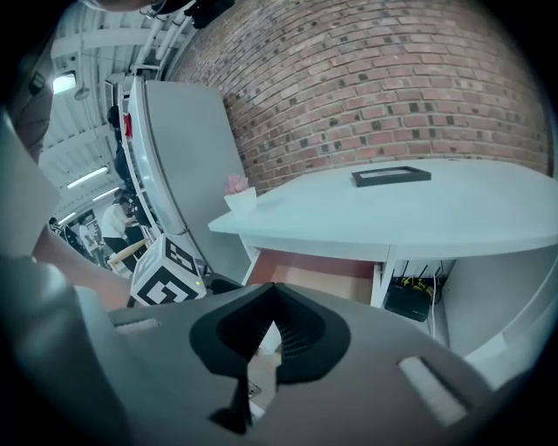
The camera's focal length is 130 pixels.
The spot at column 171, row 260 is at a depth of 4.6 inches.
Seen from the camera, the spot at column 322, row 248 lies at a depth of 8.2 inches.
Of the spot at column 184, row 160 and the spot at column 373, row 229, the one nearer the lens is the spot at column 373, row 229.
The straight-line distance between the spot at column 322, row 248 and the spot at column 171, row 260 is 8.3 inches.
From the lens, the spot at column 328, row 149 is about 22.8 inches away.
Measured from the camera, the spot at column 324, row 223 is 5.6 inches away.
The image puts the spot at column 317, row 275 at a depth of 13.2 inches.
